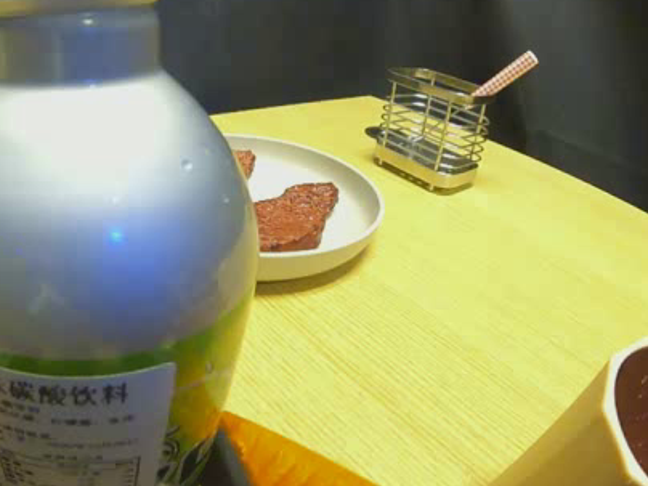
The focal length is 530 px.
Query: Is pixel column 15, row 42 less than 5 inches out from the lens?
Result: Yes.
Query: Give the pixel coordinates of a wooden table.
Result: column 494, row 323
